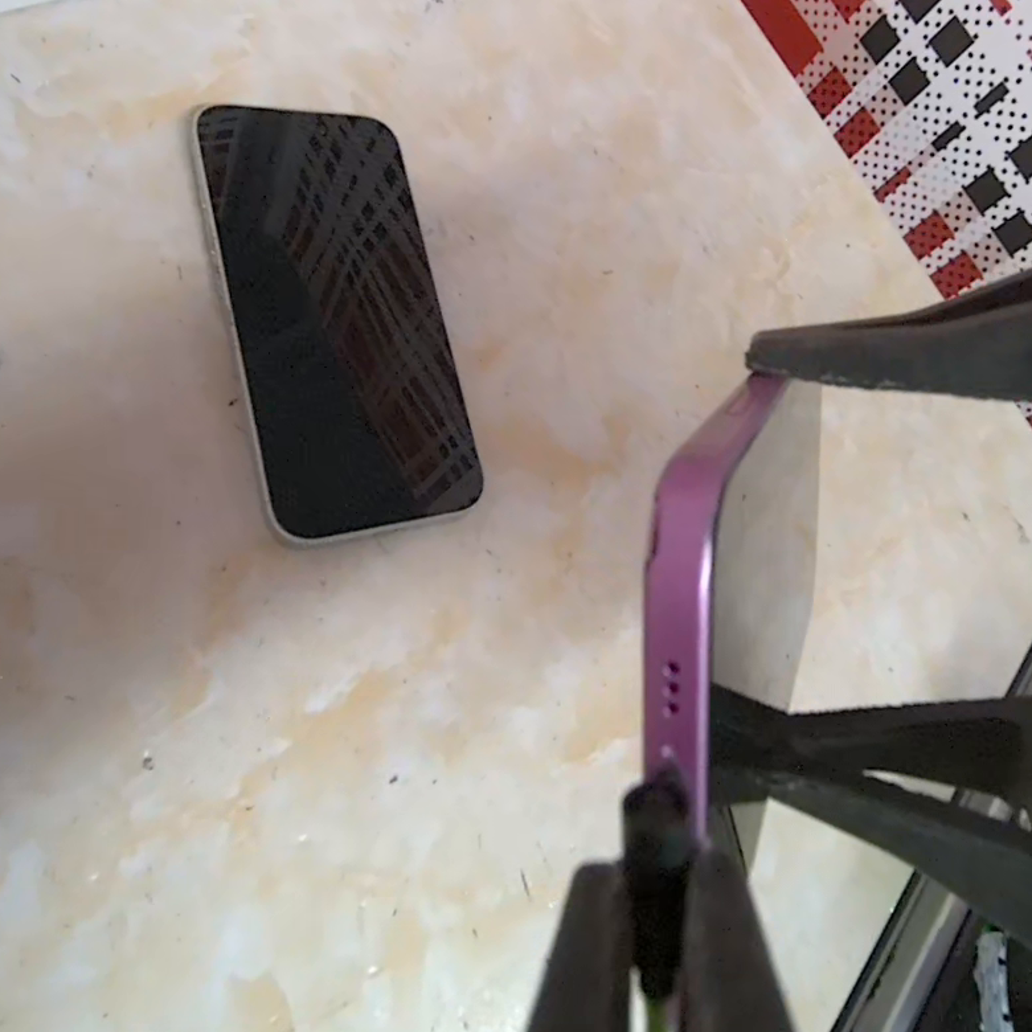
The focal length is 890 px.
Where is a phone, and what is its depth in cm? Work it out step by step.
Pixel: (349, 376)
Endpoints: (292, 112), (383, 529)
Size in the image = sqrt((383 - 292)^2 + (529 - 112)^2) = 427 px
Real size ≈ 14.5 cm
Depth = focal length * real size / size in the image = 890 * 14.5 / 427 = 30.2 cm
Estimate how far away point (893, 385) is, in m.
0.152
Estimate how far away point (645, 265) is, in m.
0.403
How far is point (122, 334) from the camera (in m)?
0.269
